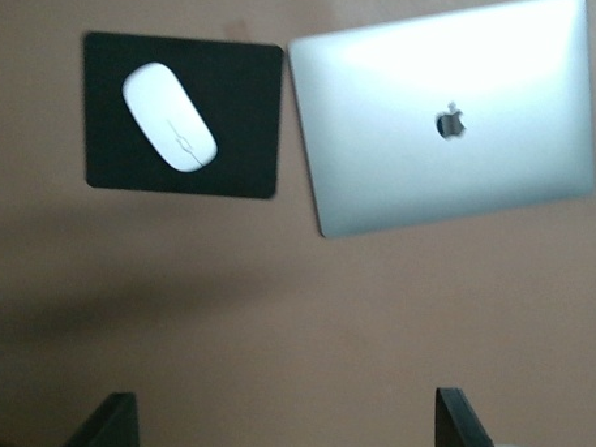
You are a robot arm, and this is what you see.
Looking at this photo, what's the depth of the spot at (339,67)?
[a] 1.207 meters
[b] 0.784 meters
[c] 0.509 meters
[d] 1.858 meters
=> [c] 0.509 meters
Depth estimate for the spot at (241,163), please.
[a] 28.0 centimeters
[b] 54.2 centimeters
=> [b] 54.2 centimeters
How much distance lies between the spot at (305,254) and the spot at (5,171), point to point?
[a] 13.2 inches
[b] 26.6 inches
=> [a] 13.2 inches
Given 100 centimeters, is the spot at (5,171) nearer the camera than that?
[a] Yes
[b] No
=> [a] Yes
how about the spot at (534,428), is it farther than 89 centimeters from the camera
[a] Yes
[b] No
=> [b] No
